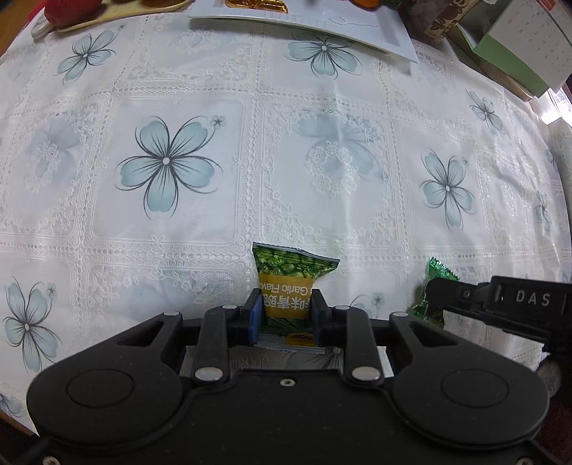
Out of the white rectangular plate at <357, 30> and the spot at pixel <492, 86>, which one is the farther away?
spot at pixel <492, 86>

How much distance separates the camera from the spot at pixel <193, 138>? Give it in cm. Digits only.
18.2

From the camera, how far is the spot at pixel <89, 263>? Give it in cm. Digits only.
15.1

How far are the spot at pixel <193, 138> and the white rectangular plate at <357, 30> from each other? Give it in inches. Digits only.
9.2

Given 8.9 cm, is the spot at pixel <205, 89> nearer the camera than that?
No

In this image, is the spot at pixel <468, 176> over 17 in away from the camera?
No

